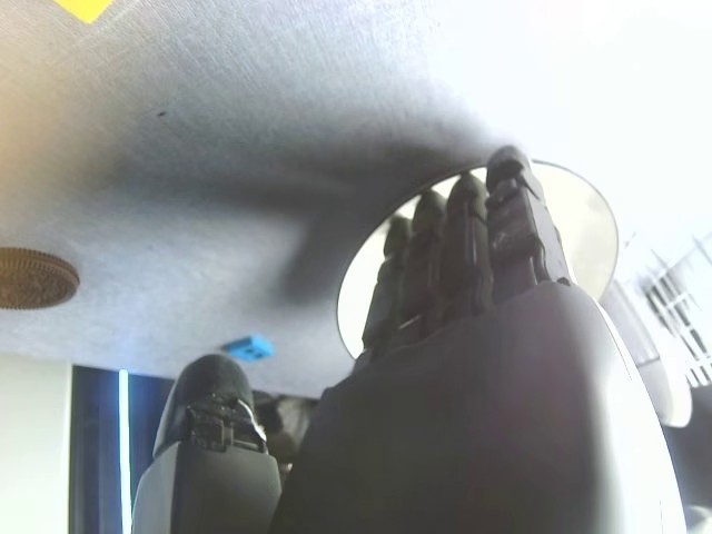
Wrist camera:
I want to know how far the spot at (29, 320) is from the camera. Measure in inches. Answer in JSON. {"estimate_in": 7.5}
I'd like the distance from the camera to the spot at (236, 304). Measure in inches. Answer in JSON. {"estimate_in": 9.8}
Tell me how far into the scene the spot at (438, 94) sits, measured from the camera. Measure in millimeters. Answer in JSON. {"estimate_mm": 147}
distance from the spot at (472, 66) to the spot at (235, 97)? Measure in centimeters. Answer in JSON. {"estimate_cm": 8.8}
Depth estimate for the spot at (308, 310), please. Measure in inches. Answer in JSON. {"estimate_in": 11.5}
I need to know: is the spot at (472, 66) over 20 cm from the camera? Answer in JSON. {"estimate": false}
